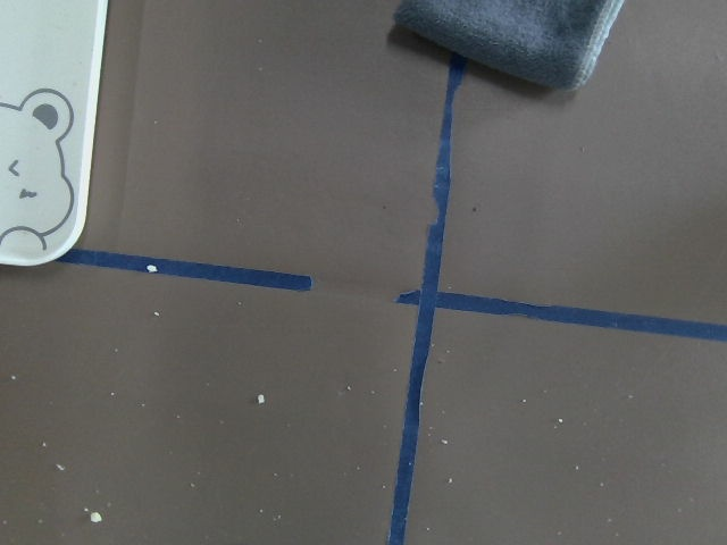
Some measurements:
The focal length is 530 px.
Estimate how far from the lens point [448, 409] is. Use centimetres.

32.1 cm

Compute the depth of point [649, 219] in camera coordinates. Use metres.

0.317 m

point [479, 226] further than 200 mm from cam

yep

